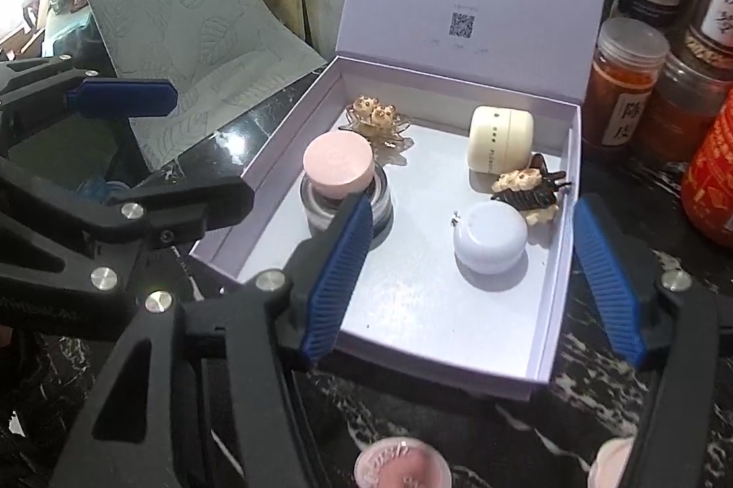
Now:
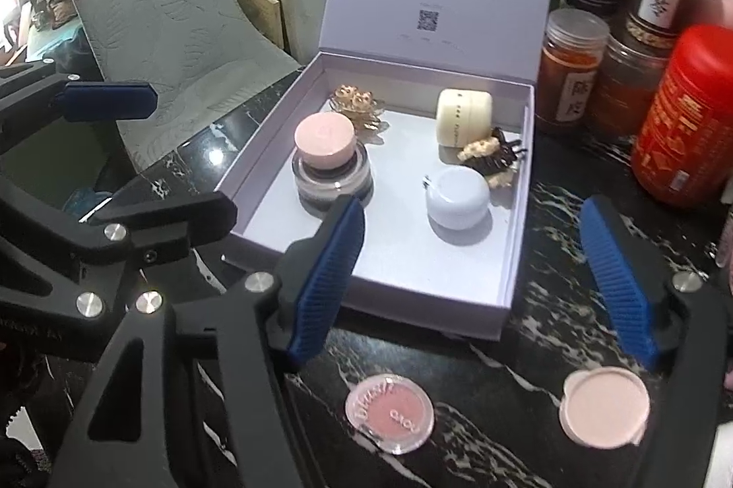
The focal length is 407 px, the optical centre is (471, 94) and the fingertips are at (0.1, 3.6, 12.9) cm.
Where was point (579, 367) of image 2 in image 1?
[614, 431]
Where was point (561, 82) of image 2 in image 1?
[611, 104]
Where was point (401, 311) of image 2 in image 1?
[420, 366]
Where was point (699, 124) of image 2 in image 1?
out of view
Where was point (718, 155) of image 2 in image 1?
out of view
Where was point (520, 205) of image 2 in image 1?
[561, 246]
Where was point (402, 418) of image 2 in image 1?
[416, 484]
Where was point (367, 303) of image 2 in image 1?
[382, 355]
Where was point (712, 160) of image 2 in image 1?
out of view
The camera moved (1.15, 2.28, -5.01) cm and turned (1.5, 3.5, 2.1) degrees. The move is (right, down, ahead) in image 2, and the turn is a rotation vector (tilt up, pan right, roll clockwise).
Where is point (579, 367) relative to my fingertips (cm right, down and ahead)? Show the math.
Match in image 1: (614, 431)
Lens distortion: too large to triangulate
Depth by eye ≈ 22.9 cm
Right of the camera ≈ 7.5 cm
Down from the camera ≈ 19.0 cm
From the fingertips = (right, down, depth) - fingertips = (7.5, 19.0, 22.9) - (0.1, 3.6, 12.9) = (7.4, 15.4, 10.0) cm
Is that point where the fingertips would close? no
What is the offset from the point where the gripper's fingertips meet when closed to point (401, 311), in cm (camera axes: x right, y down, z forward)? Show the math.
Match in image 1: (420, 366)
Lens distortion: too large to triangulate
Depth by eye ≈ 23.8 cm
Right of the camera ≈ -4.6 cm
Down from the camera ≈ 14.3 cm
From the fingertips = (right, down, depth) - fingertips = (-4.6, 14.3, 23.8) - (0.1, 3.6, 12.9) = (-4.7, 10.7, 10.9) cm
Is that point where the fingertips would close? no
